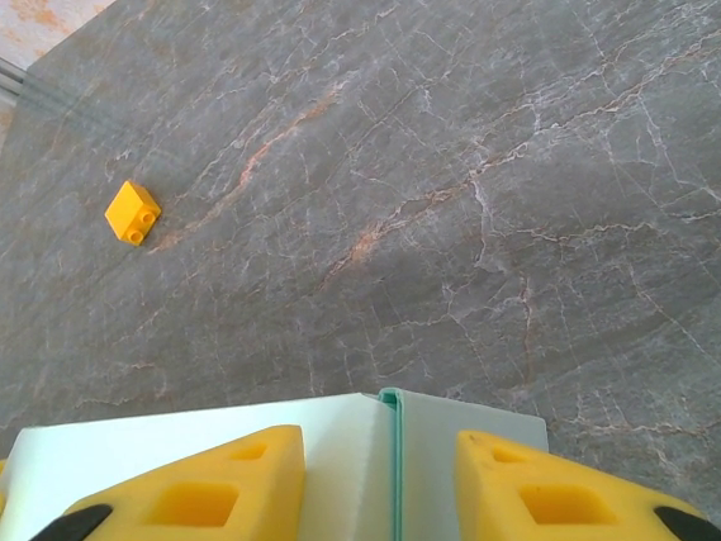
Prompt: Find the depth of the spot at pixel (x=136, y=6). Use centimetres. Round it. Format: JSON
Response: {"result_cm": 50}

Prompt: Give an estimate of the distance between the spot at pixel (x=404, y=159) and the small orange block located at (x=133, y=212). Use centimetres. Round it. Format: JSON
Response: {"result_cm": 21}

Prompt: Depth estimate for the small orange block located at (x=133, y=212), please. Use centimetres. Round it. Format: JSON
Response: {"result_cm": 35}

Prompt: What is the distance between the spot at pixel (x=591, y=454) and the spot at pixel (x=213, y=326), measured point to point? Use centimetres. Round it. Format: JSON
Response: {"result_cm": 21}

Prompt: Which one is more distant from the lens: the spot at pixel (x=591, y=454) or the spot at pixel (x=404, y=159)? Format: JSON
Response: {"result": "spot at pixel (x=404, y=159)"}

